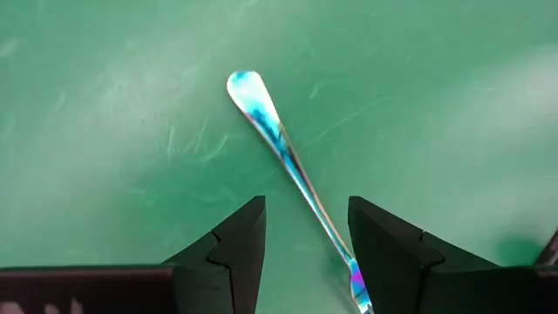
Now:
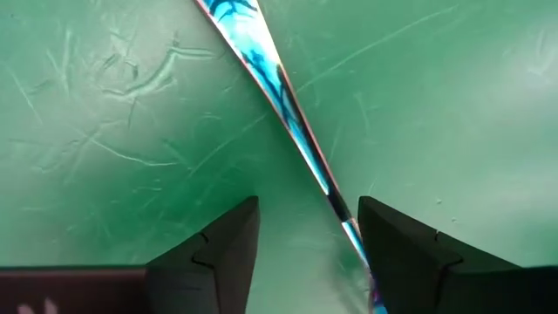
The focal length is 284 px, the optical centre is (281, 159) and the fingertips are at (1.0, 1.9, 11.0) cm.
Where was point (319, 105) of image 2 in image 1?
[310, 160]
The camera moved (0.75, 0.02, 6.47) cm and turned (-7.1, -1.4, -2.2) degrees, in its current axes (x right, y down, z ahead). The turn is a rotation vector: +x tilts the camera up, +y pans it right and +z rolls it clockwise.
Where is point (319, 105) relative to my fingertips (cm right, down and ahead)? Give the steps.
In image 1: (310, 160)
Lens distortion: small
With the camera's turn undone = (310, 160) rotated by (7.1, 1.4, 2.2) degrees = (318, 126)
Parallax in y = 126 - 105 = 21 px
Pixels from centre = 126 - 159 = -33 px
Depth = (focal length * move down - pixels from centre * move ahead) / parallax = (284 * 0.02 - (-33) * 6.47) / 21 = (5.68 - (-213.51)) / 21 = 219.19 / 21 = 10.4 cm
Right of the camera = (x - centre x) * depth / focal length = (319 - 281) * 10.4 / 284 = 1.4 cm
Down from the camera = (y - centre y) * depth / focal length = (105 - 159) * 10.4 / 284 = -2.0 cm
Offset = (right, down, depth) - fingertips = (1.4, -2.0, 10.4) - (1.0, 1.9, 11.0) = (0.4, -3.9, -0.6) cm
Between the fingers? no
